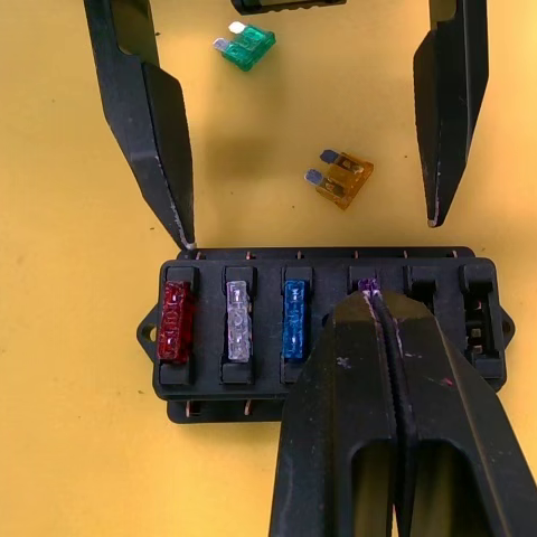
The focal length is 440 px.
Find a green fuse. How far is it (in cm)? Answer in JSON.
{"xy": [246, 44], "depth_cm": 15.6}
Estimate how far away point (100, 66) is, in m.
0.106
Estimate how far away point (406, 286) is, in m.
0.115
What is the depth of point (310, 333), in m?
0.113
